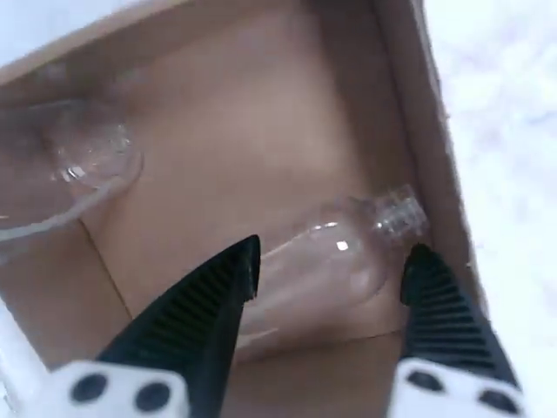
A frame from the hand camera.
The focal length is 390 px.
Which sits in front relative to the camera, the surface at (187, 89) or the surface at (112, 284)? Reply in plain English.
That's the surface at (187, 89).
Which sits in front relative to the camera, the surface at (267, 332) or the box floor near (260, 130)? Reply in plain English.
That's the box floor near (260, 130).
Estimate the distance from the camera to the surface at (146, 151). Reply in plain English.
I'd say 16.9cm.
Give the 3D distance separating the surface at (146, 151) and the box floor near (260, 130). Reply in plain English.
About 5.1cm.
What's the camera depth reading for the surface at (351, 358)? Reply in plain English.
It's 17.7cm away.
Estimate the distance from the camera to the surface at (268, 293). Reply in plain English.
I'd say 18.1cm.
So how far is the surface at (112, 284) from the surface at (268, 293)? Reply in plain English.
Approximately 7.6cm.
